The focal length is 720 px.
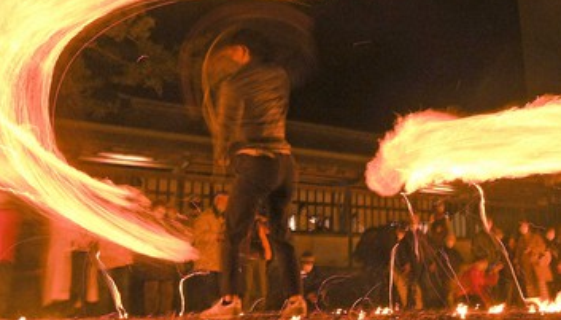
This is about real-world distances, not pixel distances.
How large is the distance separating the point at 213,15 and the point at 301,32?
3.89ft

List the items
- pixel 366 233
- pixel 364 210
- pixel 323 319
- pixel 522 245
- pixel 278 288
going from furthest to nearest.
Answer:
pixel 364 210
pixel 366 233
pixel 522 245
pixel 278 288
pixel 323 319

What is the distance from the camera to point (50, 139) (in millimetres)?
9763

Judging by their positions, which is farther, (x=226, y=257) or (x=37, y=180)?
(x=37, y=180)

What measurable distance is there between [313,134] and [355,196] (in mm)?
1726

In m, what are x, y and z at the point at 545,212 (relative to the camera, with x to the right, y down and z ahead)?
(7.17, 1.44, 18.98)

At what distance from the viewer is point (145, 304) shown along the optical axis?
37.2 ft

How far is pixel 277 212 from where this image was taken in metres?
6.55

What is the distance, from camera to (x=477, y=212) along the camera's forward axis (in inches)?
685

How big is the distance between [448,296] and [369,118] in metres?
7.37

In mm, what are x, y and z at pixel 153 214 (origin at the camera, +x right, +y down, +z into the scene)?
(-2248, 946, 13689)

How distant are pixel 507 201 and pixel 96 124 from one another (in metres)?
10.4

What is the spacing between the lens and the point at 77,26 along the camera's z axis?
829cm

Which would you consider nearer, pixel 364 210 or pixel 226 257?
pixel 226 257

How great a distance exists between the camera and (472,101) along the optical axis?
72.3ft

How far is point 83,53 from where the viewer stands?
40.3 feet

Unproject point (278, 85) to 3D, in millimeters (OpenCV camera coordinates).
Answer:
(-5, -657, 6344)

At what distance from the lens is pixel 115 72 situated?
12826mm

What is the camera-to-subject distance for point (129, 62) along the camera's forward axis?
12575 millimetres

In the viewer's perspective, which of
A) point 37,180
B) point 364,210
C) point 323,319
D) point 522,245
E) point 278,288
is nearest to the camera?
point 323,319

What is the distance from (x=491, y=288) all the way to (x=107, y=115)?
7.64m

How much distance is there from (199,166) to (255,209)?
28.9ft
